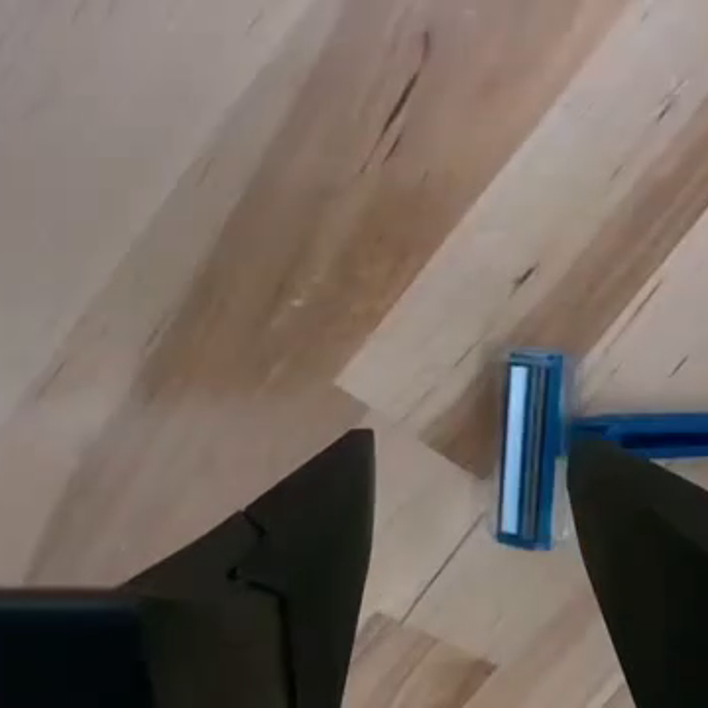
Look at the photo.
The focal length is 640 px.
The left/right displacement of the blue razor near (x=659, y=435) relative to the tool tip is 4.7 cm to the right.
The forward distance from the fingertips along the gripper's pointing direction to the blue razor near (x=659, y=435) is 3.8 cm.
